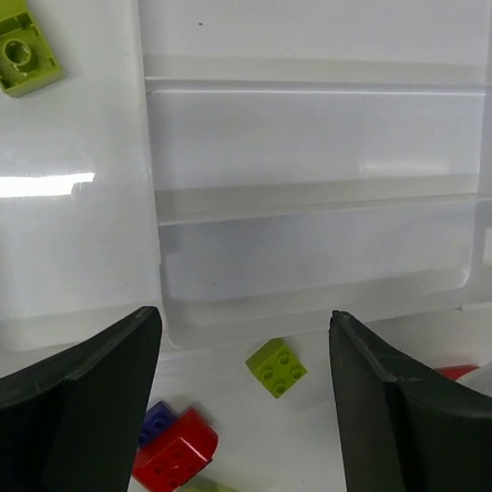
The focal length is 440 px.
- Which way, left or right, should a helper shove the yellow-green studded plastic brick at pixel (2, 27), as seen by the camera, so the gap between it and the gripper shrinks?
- Right.
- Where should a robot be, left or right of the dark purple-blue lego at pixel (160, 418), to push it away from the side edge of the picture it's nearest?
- Left.
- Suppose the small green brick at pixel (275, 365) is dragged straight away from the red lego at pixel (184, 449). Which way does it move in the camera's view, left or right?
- Right.
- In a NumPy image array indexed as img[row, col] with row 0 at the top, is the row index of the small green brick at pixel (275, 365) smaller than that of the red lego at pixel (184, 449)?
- Yes.
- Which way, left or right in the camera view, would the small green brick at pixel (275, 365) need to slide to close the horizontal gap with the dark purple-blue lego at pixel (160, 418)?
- Left.
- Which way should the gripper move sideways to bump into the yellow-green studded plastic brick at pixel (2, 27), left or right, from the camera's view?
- Left.
